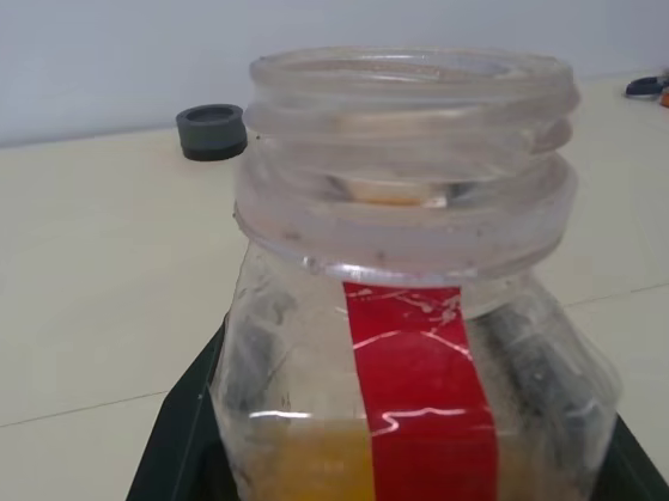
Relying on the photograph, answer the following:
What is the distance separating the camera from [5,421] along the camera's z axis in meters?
0.206

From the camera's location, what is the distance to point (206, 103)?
0.537 metres

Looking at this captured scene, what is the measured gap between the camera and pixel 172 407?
69mm

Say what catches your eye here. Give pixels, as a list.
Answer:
- red label strip (421,425)

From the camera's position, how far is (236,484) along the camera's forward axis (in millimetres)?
64

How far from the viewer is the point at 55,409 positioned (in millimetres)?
211

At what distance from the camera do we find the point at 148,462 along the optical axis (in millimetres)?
62

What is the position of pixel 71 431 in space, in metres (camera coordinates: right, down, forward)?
(-0.115, 0.079, 0.201)

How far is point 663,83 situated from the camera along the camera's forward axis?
0.573 metres

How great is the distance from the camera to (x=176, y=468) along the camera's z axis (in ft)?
0.193
